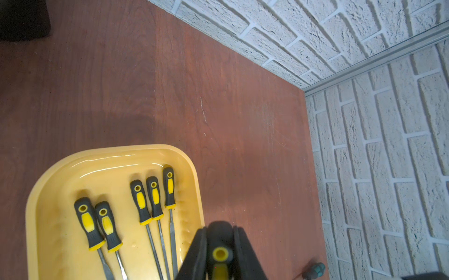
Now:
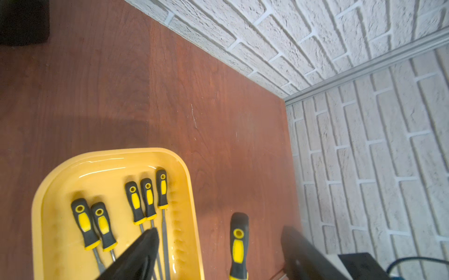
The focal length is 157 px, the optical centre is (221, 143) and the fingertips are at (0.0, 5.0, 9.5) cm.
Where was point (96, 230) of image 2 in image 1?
[100, 230]
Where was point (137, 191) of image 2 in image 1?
[143, 190]
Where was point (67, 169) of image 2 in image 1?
[64, 168]
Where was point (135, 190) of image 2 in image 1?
[140, 189]
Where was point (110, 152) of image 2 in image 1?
[113, 149]
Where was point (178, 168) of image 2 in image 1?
[185, 166]
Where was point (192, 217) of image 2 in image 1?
[199, 219]
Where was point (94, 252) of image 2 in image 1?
[99, 253]
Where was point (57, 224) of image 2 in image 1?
[61, 223]
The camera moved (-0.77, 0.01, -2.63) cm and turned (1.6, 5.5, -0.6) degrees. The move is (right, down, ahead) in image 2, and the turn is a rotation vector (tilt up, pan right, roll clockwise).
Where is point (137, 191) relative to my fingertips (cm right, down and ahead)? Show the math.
In image 1: (143, 190)
Lens distortion: small
Corrected for the turn = (143, 190) rotated by (-1.6, -5.5, 0.6) degrees = (122, 197)
Disparity in x = 122 − 137 = -15 px
Pixels from centre = 122 − 221 = -99 px
Depth = (focal length × move right − pixels from centre × move ahead) / disparity = (157 × (-0.77) − (-99) × (-2.63)) / (-15) = (-120.89 − 260.37) / (-15) = -381.26 / (-15) = 25.4 cm
Right of the camera ≈ -13.5 cm
Down from the camera ≈ 7.4 cm
Offset = (right, down, depth) − fingertips = (-13.5, 7.4, 25.4) − (0.0, 5.0, 9.5) = (-13.5, 2.4, 15.9) cm
Between the fingers? no
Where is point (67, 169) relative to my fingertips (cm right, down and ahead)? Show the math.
In image 1: (64, 168)
Lens distortion: small
Corrected for the turn = (64, 168) rotated by (-1.6, -5.5, 0.6) degrees = (29, 174)
Disparity in x = 29 − 67 = -38 px
Pixels from centre = 29 − 221 = -192 px
Depth = (focal length × move right − pixels from centre × move ahead) / disparity = (157 × (-0.77) − (-192) × (-2.63)) / (-38) = (-120.89 − 504.96) / (-38) = -625.85 / (-38) = 16.5 cm
Right of the camera = (x − centre x) × depth / focal length = (67 − 221) × 16.5 / 157 = -16.2 cm
Down from the camera = (y − centre y) × depth / focal length = (169 − 143) × 16.5 / 157 = 2.7 cm
Offset = (right, down, depth) − fingertips = (-16.2, 2.7, 16.5) − (0.0, 5.0, 9.5) = (-16.2, -2.3, 7.0) cm
Between the fingers? no
